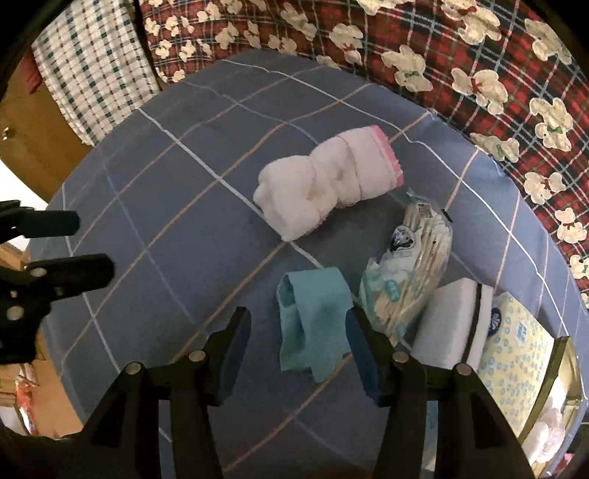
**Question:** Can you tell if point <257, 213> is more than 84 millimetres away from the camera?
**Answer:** Yes.

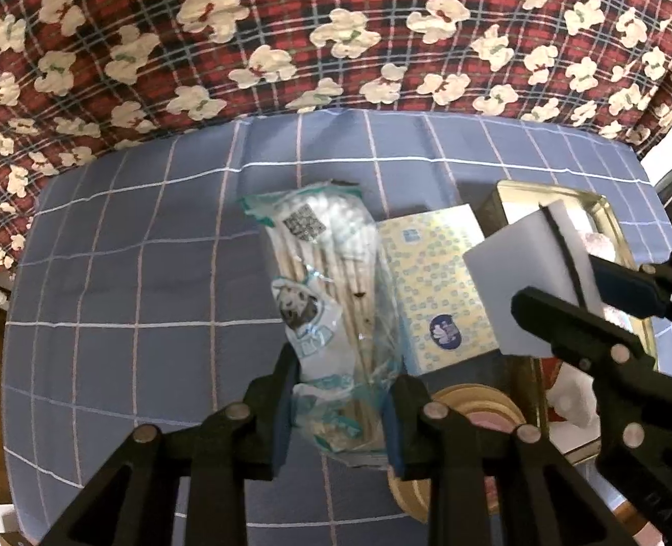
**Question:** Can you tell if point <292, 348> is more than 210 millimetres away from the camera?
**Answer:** No.

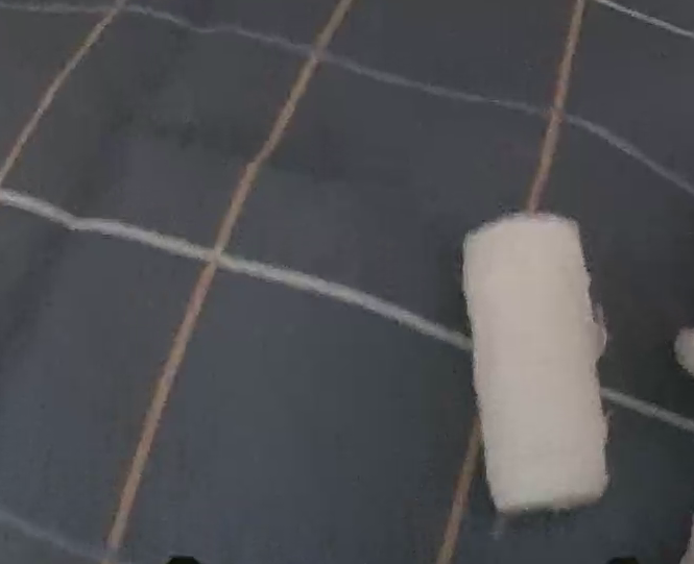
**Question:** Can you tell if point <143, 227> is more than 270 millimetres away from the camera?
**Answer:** No.

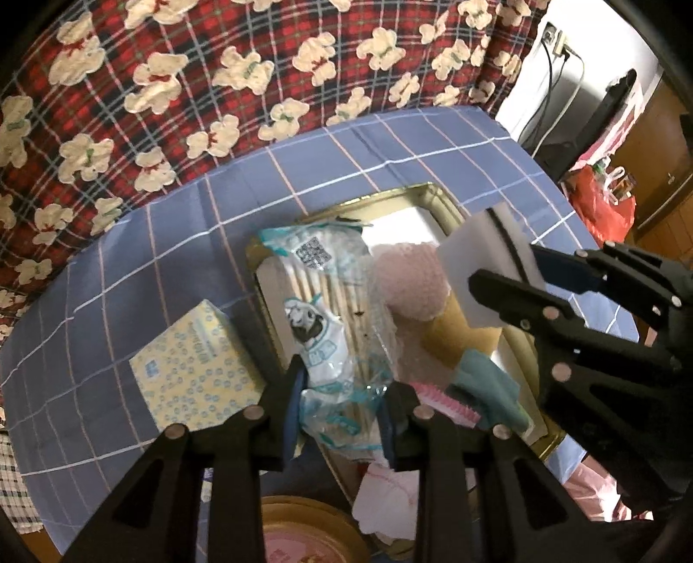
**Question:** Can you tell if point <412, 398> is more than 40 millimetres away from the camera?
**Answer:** Yes.

